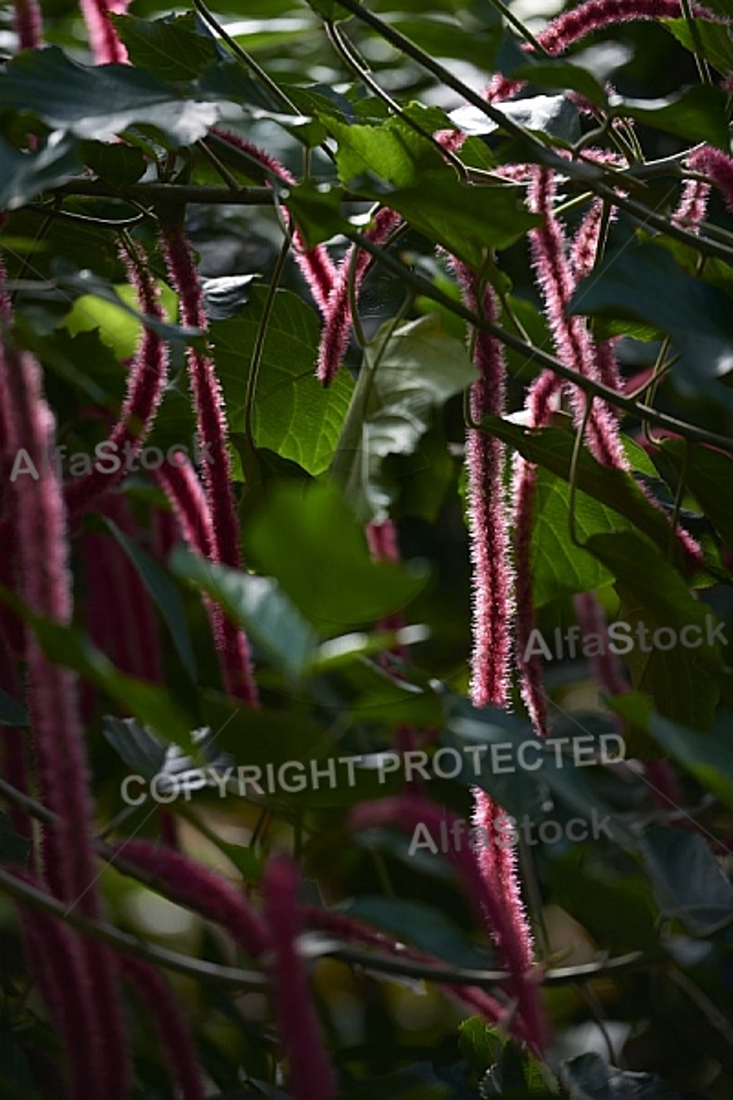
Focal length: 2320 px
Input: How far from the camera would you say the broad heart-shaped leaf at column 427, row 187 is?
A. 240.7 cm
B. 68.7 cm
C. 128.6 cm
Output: C
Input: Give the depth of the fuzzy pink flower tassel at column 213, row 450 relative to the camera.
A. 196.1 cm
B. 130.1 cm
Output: B
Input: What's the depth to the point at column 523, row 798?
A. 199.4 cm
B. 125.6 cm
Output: B
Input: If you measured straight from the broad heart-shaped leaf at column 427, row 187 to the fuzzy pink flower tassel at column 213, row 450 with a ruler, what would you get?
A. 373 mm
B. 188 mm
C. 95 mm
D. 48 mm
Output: B
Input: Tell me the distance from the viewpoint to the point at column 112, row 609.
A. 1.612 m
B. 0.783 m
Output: A
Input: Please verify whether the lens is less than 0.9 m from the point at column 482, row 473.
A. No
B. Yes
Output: A
